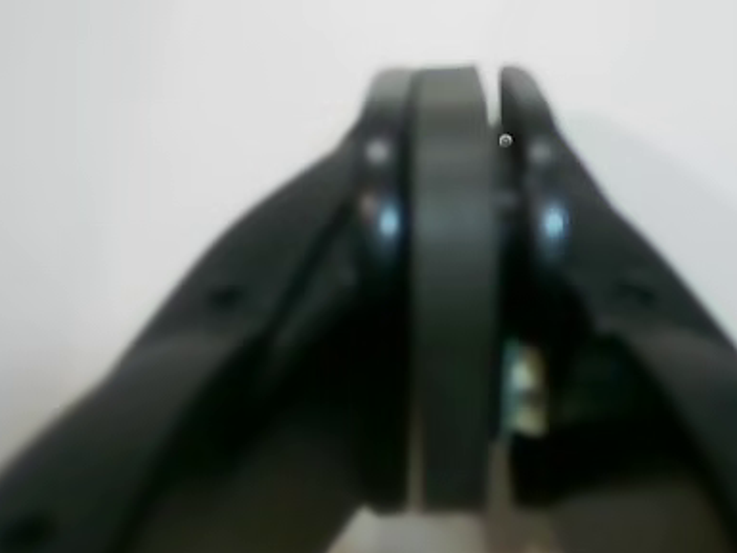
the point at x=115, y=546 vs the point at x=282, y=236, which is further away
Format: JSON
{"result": "point at x=282, y=236"}
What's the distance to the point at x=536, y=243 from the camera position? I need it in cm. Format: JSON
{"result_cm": 9.4}
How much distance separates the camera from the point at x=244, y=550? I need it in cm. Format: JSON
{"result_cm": 8.4}
